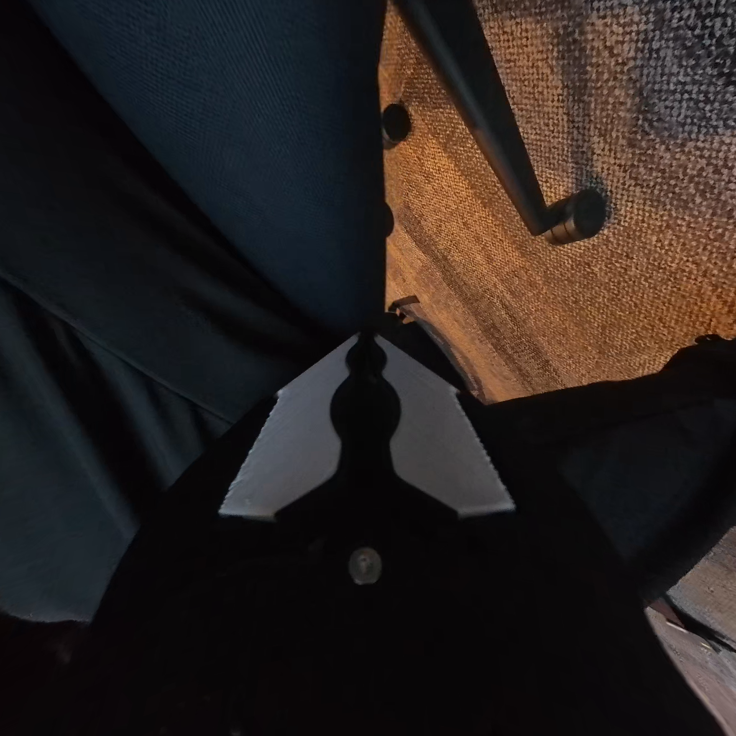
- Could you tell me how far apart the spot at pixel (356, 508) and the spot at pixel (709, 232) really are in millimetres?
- 485 mm.
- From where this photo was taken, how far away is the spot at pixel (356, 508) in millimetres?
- 97 mm.
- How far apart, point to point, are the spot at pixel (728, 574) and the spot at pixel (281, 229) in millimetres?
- 989 mm.
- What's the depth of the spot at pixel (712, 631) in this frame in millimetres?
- 746 mm.
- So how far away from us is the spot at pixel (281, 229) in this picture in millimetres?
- 124 mm.
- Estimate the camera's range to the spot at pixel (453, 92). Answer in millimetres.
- 302 mm.
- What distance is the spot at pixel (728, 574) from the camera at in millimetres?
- 600 mm.
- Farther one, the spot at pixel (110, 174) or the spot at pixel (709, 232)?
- The spot at pixel (709, 232).
